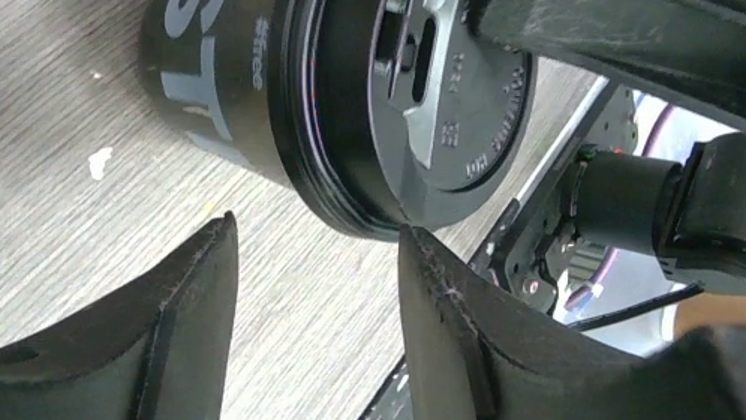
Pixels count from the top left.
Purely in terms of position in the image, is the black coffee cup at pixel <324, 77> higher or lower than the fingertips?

In the image, the black coffee cup at pixel <324, 77> appears higher than the fingertips.

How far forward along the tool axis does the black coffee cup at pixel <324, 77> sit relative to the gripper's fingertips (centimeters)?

1.7 centimeters in the pointing direction.

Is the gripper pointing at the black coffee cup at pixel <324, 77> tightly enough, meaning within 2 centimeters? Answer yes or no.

no

